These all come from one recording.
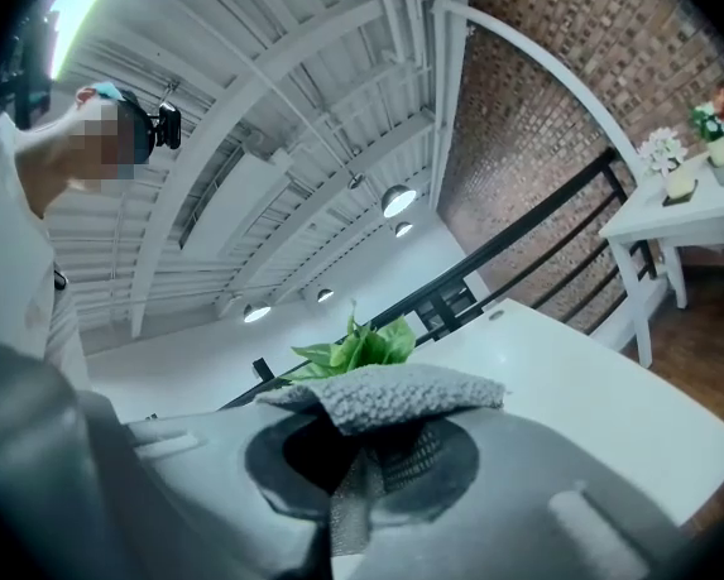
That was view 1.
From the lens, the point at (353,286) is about five hundred seventy-seven centimetres away.
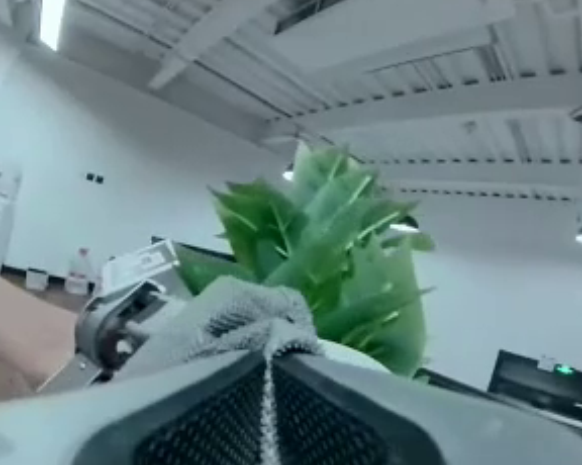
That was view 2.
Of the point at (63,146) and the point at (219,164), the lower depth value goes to the point at (63,146).
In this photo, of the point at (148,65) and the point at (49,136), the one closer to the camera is the point at (49,136).
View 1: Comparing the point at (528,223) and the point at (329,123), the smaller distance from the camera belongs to the point at (528,223).
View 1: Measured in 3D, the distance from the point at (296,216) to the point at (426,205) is three hundred seventy-eight centimetres.
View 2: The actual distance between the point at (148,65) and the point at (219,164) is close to one hundred seventy-two centimetres.
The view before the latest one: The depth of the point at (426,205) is five hundred three centimetres.
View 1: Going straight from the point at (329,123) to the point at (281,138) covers fifty-five centimetres.
